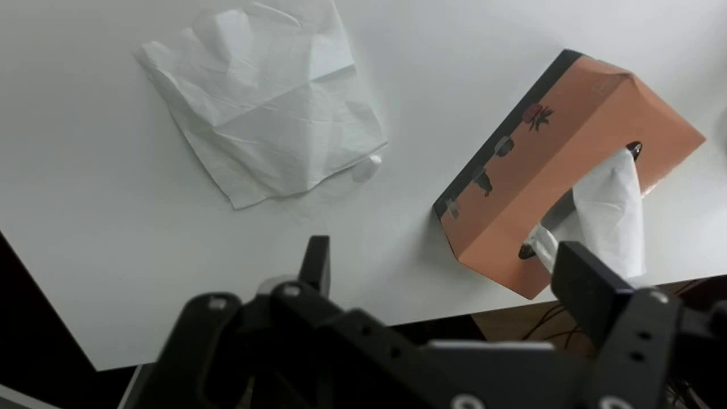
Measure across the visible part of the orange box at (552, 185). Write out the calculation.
Physical size: about 23.2 cm
Endpoints: (477, 271), (643, 83)
Apparent size = sqrt((643 - 477)^2 + (271 - 83)^2) = 251 px
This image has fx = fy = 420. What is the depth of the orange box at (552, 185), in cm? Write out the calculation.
Depth = focal length * physical size / apparent size = 420 * 23.2 / 251 = 38.8 cm
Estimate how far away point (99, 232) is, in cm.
53.4
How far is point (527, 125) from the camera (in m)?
0.46
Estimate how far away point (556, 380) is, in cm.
8.6
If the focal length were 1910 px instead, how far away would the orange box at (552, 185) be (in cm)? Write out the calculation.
Depth = focal length * physical size / apparent size = 1910 * 23.2 / 251 = 176.5 cm
